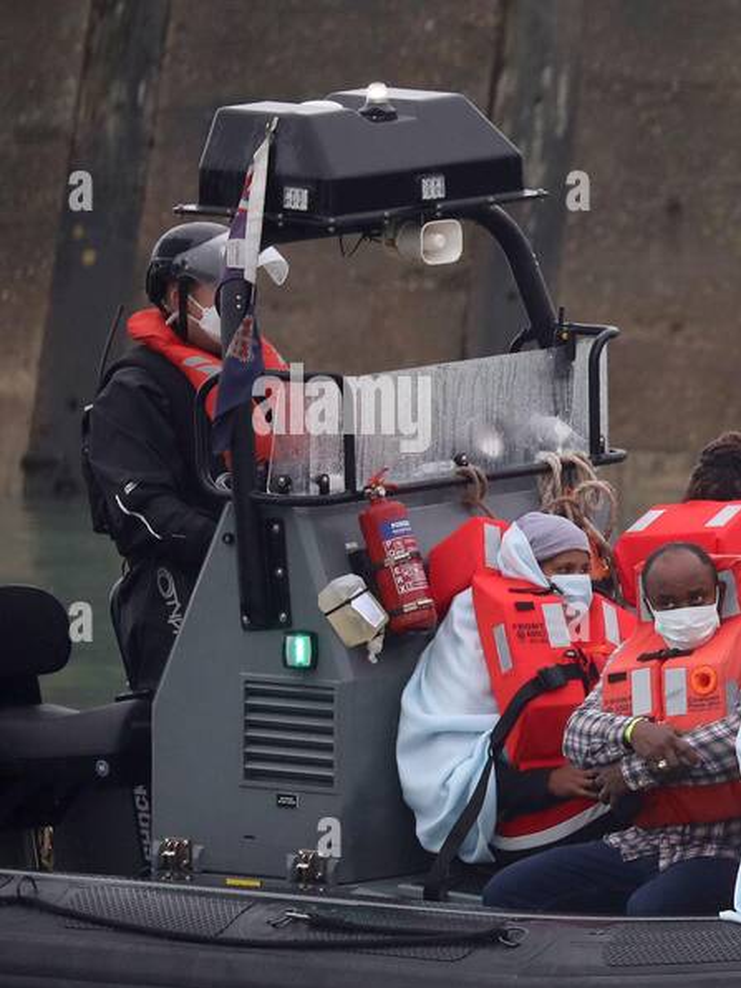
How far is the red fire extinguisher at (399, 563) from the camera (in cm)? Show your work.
Edges: (374, 476), (420, 631)
Actual span ≈ 35.1 cm
Apparent span = √((420 - 374)² + (631 - 476)²) = 162 px
Focal length ≈ 6800 px
Depth = focal length · actual span / apparent span = 6800 · 35.1 / 162 = 1473.3 cm
